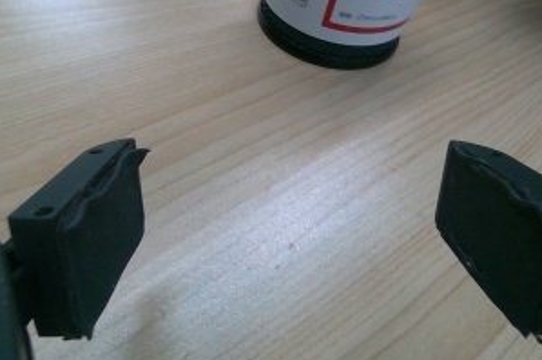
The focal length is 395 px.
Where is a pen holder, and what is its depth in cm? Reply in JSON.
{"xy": [340, 1], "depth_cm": 18.0}
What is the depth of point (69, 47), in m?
0.187
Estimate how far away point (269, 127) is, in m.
0.176
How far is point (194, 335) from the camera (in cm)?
12.1
